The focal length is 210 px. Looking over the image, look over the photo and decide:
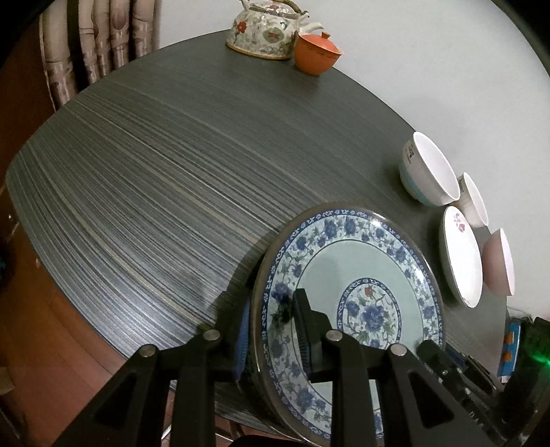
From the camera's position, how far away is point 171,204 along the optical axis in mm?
155

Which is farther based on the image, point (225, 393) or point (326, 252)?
point (326, 252)

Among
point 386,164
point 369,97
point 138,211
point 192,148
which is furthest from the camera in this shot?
point 369,97

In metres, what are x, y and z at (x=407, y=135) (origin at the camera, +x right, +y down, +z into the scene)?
(0.315, -0.213, 0.417)

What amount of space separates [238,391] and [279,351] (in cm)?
4.4

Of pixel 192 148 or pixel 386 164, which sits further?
pixel 386 164

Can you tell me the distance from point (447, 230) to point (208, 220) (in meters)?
0.35

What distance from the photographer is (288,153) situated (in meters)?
0.23

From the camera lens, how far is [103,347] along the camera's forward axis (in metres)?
0.09

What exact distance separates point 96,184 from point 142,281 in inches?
3.78

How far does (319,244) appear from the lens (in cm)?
15.7

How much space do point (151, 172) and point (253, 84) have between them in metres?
0.21

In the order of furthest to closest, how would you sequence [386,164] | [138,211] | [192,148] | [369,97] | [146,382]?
[369,97] → [386,164] → [192,148] → [138,211] → [146,382]

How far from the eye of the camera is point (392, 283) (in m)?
0.17

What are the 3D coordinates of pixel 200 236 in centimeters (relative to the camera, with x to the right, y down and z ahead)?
(-5.5, 0.9, 15.2)

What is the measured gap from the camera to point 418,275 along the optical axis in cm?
18.1

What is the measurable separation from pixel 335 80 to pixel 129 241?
0.50 metres

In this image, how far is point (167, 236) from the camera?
14.3 cm

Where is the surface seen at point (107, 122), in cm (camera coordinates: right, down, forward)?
(-17.9, -11.2, 16.1)

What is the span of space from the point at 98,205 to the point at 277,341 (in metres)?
0.17

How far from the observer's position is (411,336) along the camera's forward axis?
0.497 ft

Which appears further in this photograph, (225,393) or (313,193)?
(313,193)

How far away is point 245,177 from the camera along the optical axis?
0.19m
